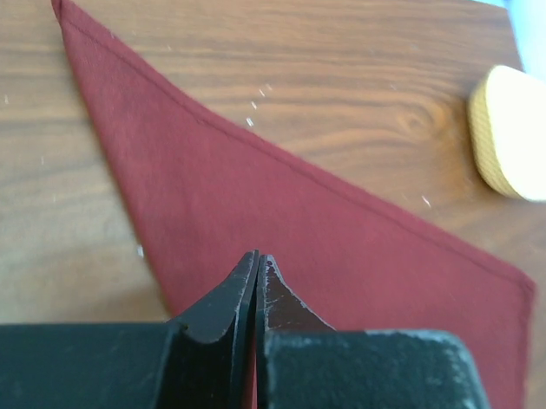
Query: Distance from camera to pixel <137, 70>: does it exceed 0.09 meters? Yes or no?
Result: Yes
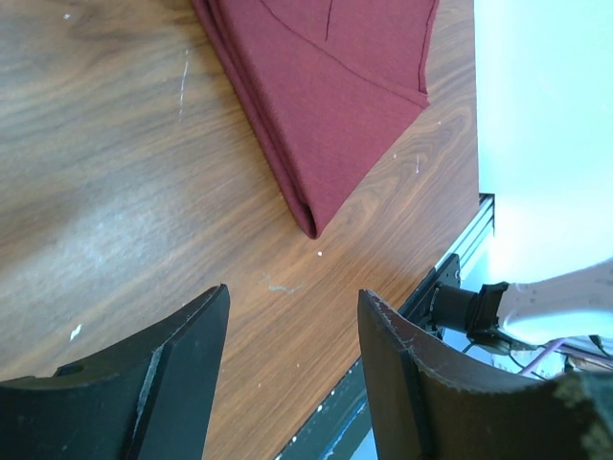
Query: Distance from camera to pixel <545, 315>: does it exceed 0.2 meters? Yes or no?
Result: Yes
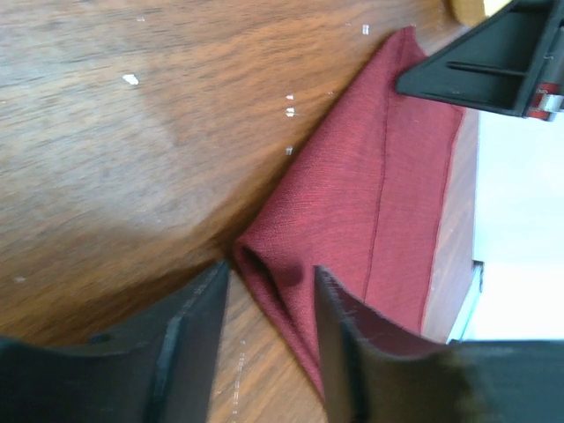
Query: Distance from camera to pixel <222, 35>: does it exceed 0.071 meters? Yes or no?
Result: Yes
